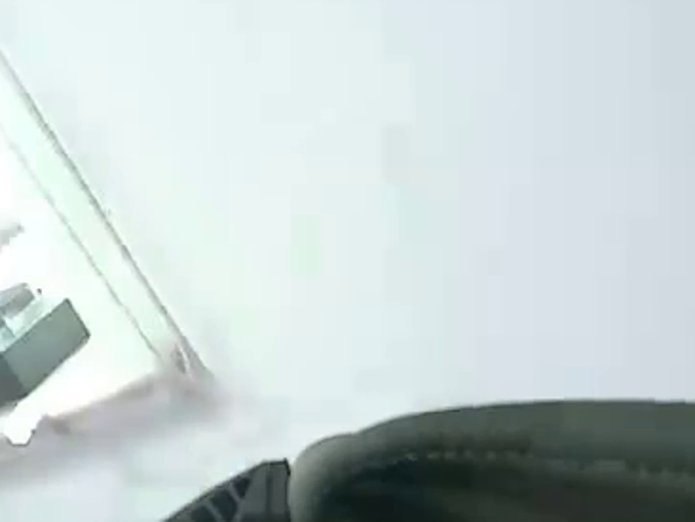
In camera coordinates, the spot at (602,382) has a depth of 58 cm.
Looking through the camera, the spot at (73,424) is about 71 cm away.
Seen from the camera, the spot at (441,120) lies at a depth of 55 cm.
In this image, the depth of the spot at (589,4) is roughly 51 cm.
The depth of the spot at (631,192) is 54 cm.
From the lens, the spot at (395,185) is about 57 cm away.
